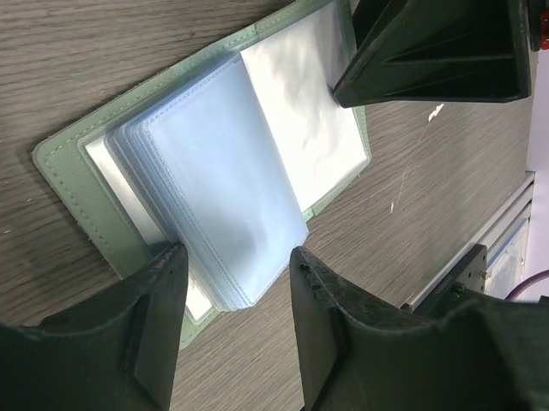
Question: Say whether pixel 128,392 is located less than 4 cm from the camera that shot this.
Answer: No.

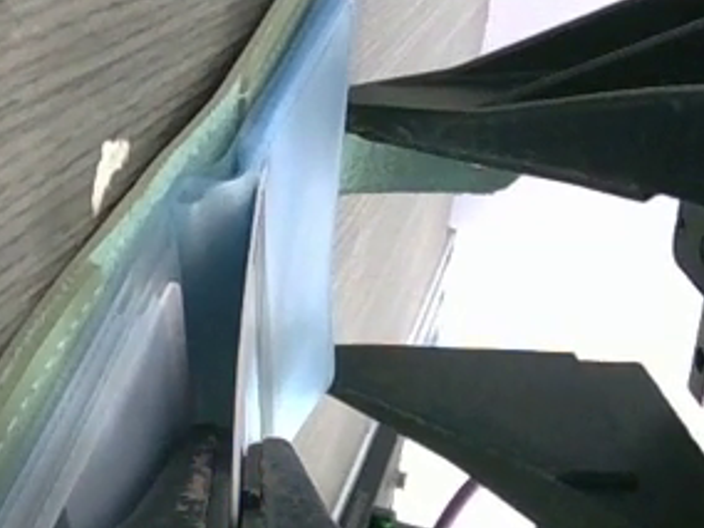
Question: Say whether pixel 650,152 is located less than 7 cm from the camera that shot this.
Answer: No.

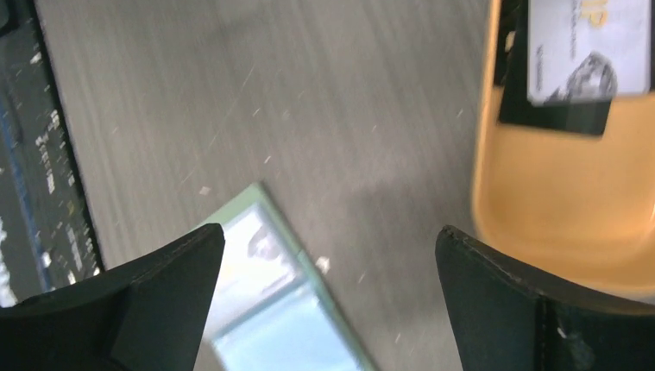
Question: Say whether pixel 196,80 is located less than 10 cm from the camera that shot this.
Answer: No.

